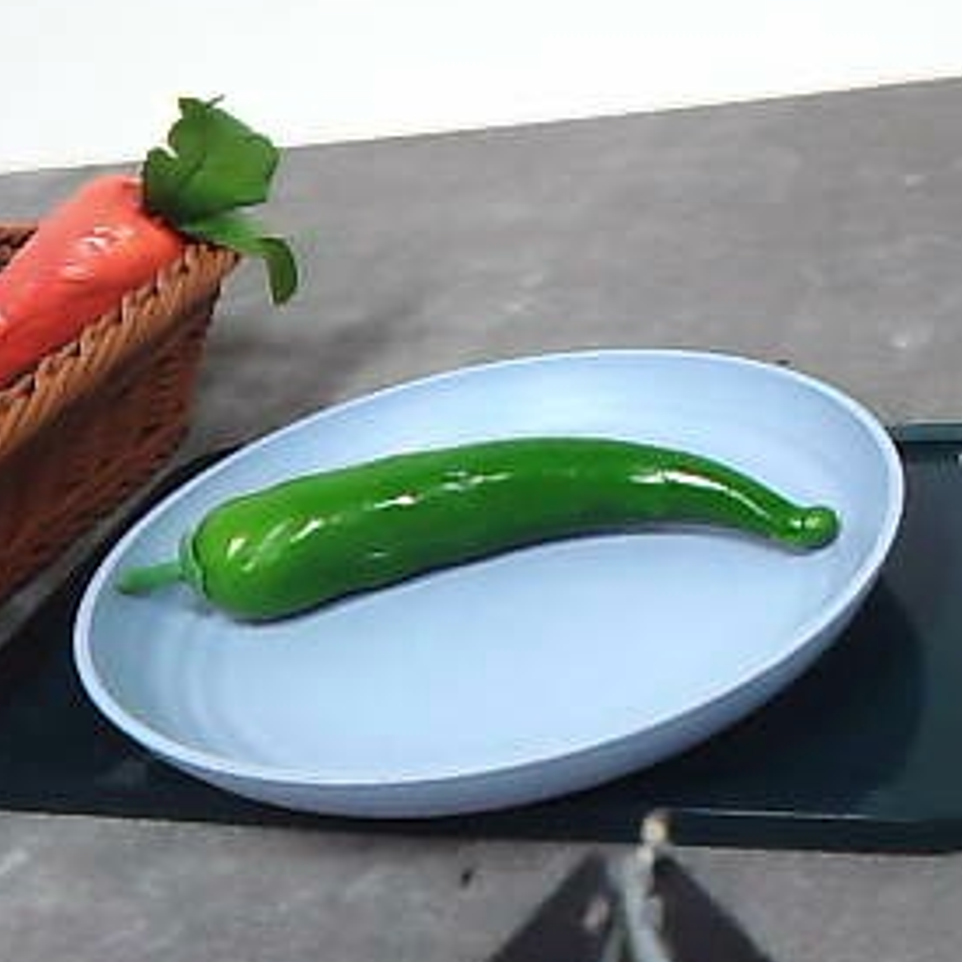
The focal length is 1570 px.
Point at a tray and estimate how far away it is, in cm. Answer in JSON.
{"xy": [914, 743], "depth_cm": 32.4}
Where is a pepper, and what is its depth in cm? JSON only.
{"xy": [299, 543], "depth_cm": 39.0}
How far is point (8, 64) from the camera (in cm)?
79.9
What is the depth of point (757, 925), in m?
0.296
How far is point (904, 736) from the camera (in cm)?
32.6
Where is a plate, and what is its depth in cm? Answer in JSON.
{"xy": [533, 673], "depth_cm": 36.7}
